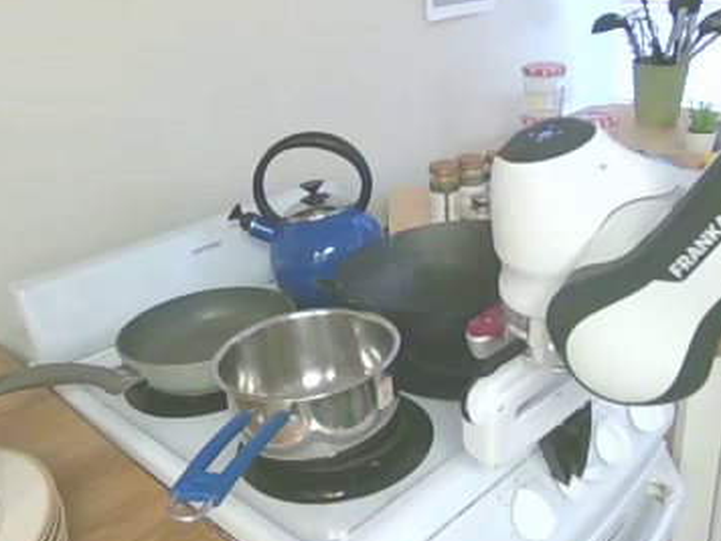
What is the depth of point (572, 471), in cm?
72.0
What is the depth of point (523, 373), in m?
0.61
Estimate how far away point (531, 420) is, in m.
0.64
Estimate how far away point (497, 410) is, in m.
0.60
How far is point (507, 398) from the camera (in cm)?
60.5
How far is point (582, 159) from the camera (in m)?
0.53
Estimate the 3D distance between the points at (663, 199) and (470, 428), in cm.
23.5
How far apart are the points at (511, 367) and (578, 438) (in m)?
0.14
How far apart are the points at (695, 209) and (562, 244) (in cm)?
14.7
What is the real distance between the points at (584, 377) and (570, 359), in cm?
1.4
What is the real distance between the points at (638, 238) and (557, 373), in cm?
18.9
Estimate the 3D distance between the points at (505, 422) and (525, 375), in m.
0.04
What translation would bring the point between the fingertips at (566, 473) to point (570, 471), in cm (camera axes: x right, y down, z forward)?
-0.1, -0.7, -2.0
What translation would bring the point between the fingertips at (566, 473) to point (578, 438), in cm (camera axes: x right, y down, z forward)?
0.3, -4.0, -3.2
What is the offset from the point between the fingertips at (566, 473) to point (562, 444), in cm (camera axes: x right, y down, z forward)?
-1.4, -3.7, -4.5
